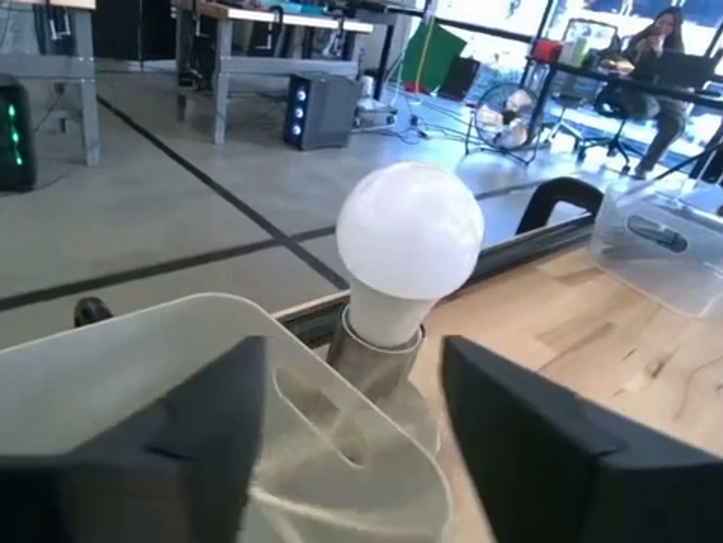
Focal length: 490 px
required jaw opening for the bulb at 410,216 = 64 mm.
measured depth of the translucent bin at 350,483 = 191 mm.
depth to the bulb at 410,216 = 182 mm.
